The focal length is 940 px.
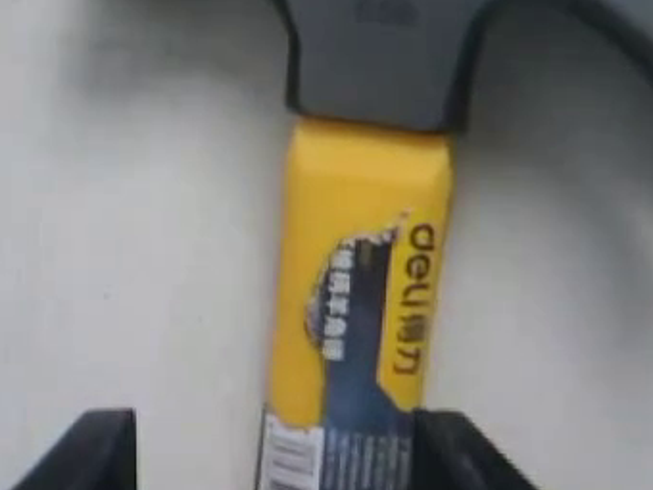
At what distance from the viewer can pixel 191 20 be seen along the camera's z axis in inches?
5.88

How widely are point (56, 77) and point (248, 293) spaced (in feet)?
0.157

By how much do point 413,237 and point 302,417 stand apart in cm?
3.1

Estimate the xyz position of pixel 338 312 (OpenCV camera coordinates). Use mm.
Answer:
(2, 9, 133)

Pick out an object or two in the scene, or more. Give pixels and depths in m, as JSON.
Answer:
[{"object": "hammer", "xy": [363, 279], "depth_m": 0.132}]

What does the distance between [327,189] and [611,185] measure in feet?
0.148

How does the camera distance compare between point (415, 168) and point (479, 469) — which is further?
point (415, 168)

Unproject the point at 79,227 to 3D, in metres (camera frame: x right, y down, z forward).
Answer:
(-0.042, -0.003, 0.157)

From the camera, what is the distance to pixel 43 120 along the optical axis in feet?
0.509

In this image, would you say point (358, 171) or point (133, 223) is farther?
point (133, 223)

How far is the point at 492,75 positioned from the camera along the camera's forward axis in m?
0.145

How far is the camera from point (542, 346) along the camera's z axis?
0.151 m

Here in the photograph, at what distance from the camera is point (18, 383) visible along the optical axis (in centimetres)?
16.3

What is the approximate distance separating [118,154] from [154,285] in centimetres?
2.3

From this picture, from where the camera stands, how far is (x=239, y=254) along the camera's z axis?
0.154 m

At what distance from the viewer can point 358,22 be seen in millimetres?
124

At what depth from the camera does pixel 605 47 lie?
14.3 centimetres
